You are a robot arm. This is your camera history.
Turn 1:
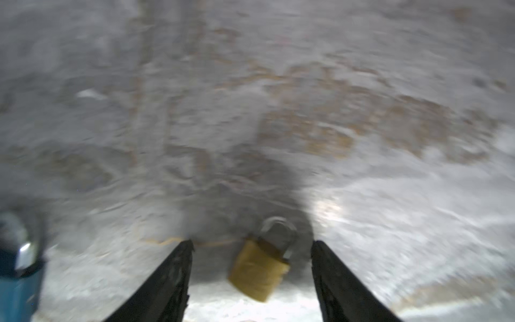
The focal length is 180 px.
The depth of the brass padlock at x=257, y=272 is 0.094 meters.
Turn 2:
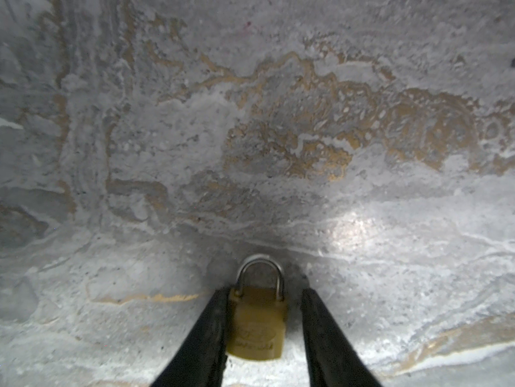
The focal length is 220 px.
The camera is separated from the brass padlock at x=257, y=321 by 0.089 meters.
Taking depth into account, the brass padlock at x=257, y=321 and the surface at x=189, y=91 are 0.088 meters apart.
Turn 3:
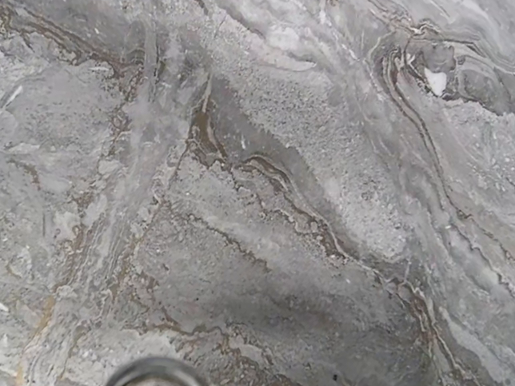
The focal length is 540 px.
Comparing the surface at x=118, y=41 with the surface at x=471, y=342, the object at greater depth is the surface at x=471, y=342.
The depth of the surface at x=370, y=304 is 0.349 meters.
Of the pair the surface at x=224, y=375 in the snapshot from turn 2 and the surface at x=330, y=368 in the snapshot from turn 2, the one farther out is the surface at x=224, y=375 in the snapshot from turn 2.
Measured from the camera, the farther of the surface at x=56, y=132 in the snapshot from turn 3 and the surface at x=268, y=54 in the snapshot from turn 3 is the surface at x=268, y=54 in the snapshot from turn 3.
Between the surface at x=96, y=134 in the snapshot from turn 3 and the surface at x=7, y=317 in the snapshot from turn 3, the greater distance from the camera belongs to the surface at x=96, y=134 in the snapshot from turn 3.
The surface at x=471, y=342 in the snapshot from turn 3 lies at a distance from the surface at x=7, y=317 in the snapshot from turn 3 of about 0.301 meters.
